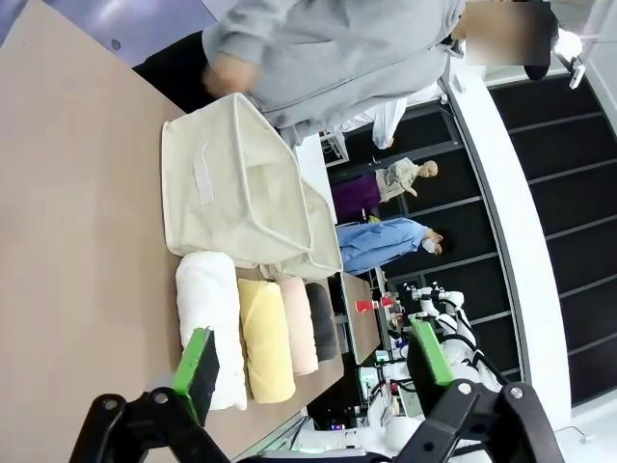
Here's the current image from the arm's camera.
Input: Going by depth from the camera, is the spot at (239, 97) the nearer one relative to the spot at (481, 193)?
(A) Yes
(B) No
Output: (A) Yes
Input: Going by depth from the camera, is the spot at (79, 421) the nearer one relative to the spot at (102, 163)?
(A) Yes
(B) No
Output: (A) Yes
Input: Going by depth from the camera, is the spot at (174, 334) the nearer one relative to the spot at (522, 84)?
(A) Yes
(B) No
Output: (A) Yes
